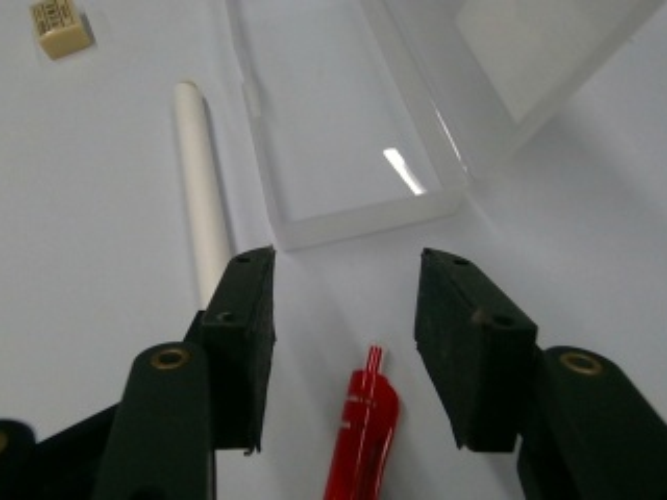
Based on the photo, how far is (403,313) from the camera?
0.518 ft

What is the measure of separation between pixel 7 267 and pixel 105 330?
2.12 inches

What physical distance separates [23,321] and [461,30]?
0.644ft

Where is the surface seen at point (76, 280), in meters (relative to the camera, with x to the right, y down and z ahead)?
(-0.099, 0.012, 0.167)

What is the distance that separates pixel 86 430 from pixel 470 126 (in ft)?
0.598

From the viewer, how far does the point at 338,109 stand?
204mm

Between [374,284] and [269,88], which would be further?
[269,88]

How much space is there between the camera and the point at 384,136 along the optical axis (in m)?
0.195

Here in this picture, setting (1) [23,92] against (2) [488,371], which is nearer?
(2) [488,371]

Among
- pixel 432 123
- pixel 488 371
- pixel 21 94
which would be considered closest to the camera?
pixel 488 371

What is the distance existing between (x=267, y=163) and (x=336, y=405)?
0.334 feet

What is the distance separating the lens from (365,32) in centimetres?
22.8

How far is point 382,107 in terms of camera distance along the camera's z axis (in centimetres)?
20.3

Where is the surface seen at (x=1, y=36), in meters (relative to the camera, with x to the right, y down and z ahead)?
(-0.187, -0.121, 0.241)

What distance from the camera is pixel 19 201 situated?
7.32 inches

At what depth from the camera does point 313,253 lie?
17.0 centimetres

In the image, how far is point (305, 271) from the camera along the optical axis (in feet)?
0.547
